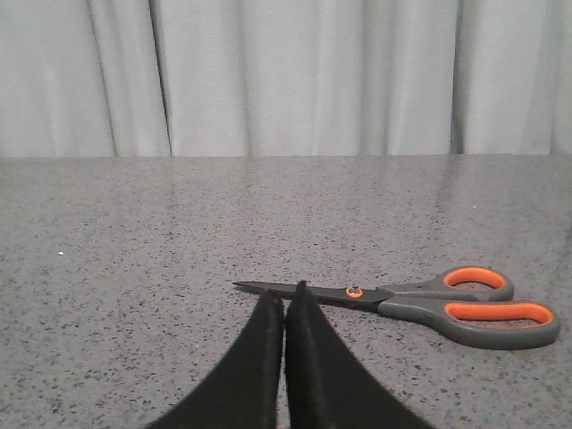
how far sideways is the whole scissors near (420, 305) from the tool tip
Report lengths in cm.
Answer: right 8.5
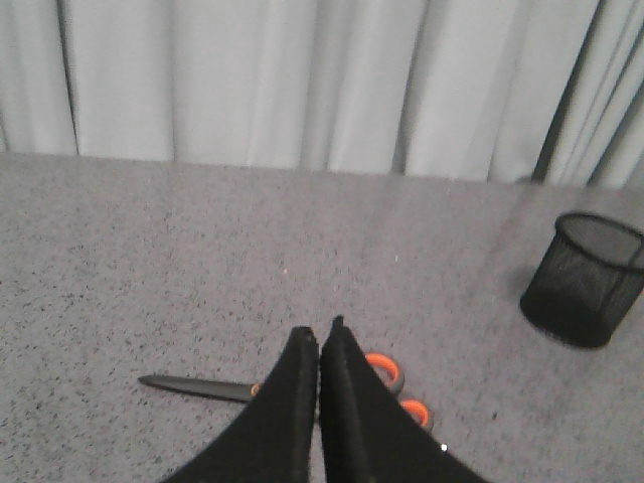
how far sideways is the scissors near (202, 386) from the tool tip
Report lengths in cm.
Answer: left 7.9
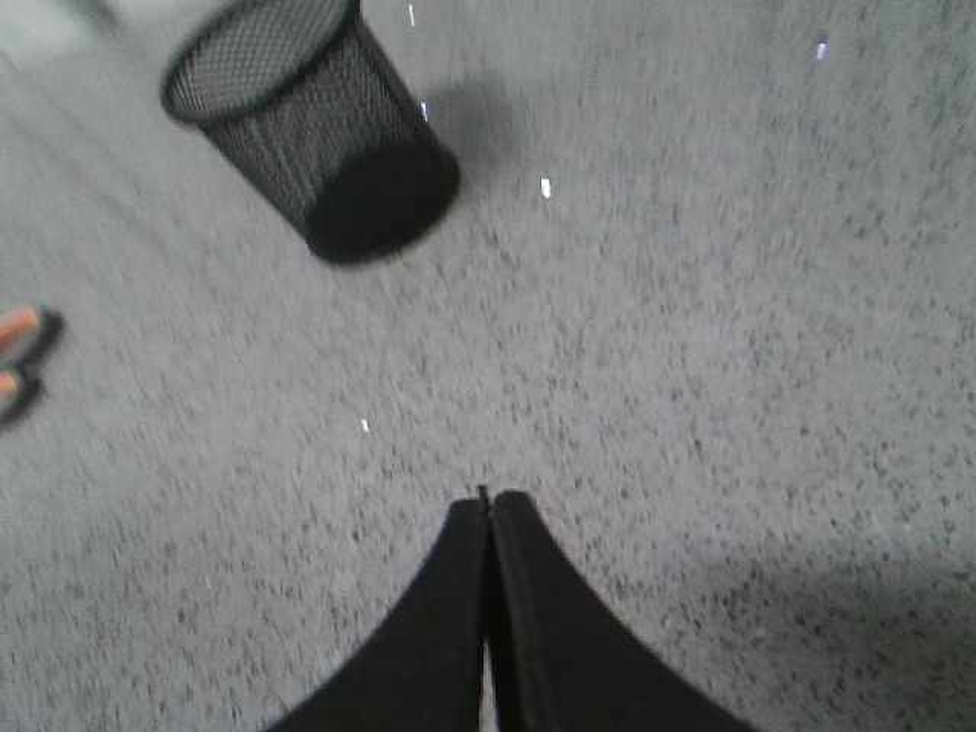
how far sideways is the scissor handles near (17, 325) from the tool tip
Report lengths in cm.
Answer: left 25.8
